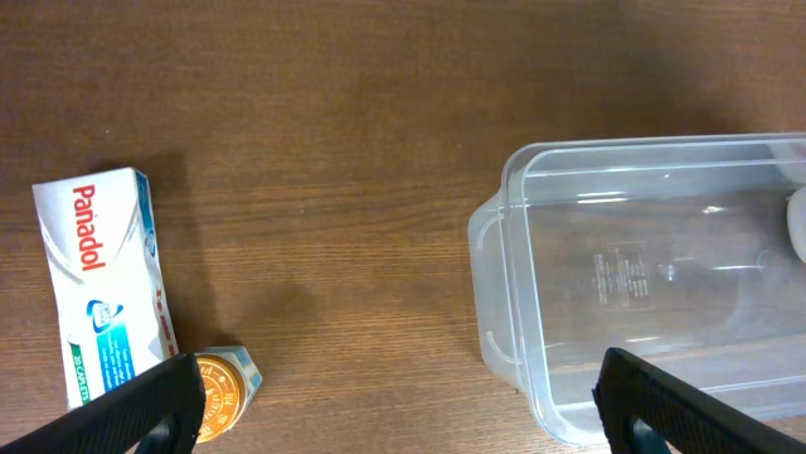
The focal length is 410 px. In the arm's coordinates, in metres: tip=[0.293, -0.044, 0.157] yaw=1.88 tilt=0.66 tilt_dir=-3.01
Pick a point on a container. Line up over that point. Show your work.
Container: at (634, 257)
Going straight down, the gripper lands at: (366, 331)
Gap right in the image ≈ 0.192 m
Gap up in the image ≈ 0.052 m
Image right, in the arm's axes = (cos(yaw), sin(yaw)) = (cos(1.88), sin(1.88)) = (-0.304, 0.953)
Image up, in the arm's axes = (-sin(yaw), cos(yaw)) = (-0.953, -0.304)
Move = gap right · image right + gap up · image up = 0.192 · (-0.304, 0.953) + 0.052 · (-0.953, -0.304) = (-0.108, 0.167) m
New position = tip + move = (0.293, -0.044) + (-0.108, 0.167) = (0.185, 0.123) m
Distance to move = √((-0.108)² + 0.167²) = 0.199 m
Lined up to begin with (within 0.02 m)? 0.199 ≥ 0.02, so no
